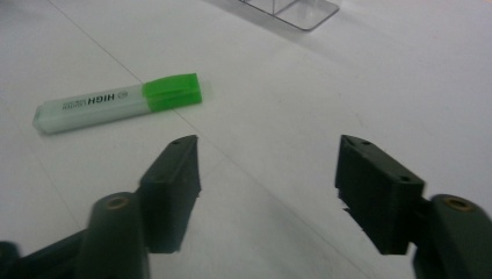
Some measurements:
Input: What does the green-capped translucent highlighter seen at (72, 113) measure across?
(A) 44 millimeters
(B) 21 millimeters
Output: (B) 21 millimeters
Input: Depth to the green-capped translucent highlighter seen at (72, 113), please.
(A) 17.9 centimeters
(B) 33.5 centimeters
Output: (A) 17.9 centimeters
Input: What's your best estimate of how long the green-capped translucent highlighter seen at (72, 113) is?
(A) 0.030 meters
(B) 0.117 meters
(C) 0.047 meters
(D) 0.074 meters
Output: (B) 0.117 meters
